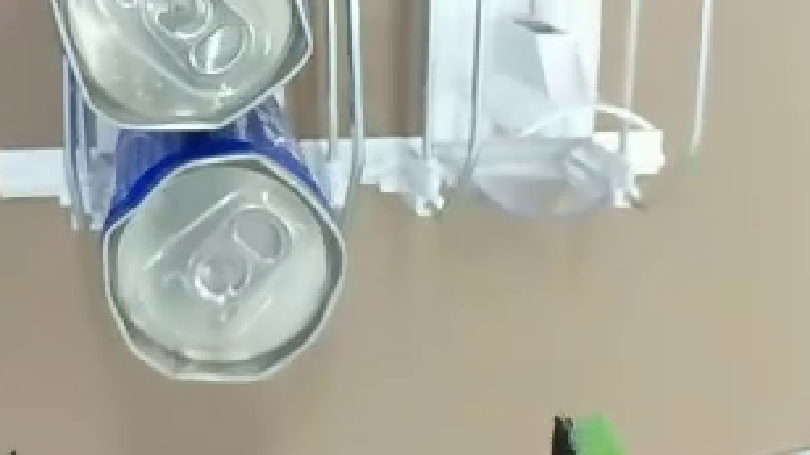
Quick check: width of the blue can seen at (224, 240)? Tell me briefly. Answer: About 2.0 inches across.
Estimate the camera's range to the blue can seen at (224, 240). Tell me briefly. Answer: Somewhere near 7.8 inches.
